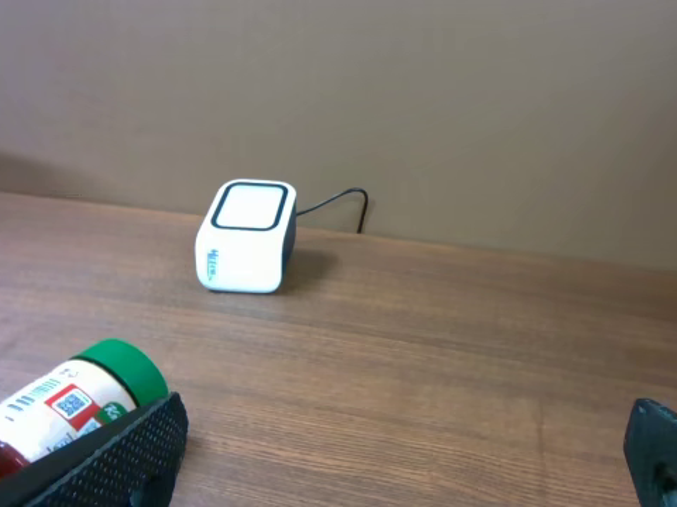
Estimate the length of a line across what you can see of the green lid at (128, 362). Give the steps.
Physical span ≈ 2.2 cm
Edges: (117, 379), (138, 349)
Span in the image = √((138 − 117)² + (379 − 349)²) = 37 px
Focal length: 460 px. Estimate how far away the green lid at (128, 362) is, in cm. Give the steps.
Depth = focal length × physical span / span in the image = 460 × 2.2 / 37 = 27.4 cm
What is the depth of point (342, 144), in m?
0.596
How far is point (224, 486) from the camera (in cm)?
28.2
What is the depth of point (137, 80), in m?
0.594
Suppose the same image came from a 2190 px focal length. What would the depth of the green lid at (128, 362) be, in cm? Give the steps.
Depth = focal length × physical span / span in the image = 2190 × 2.2 / 37 = 130.2 cm
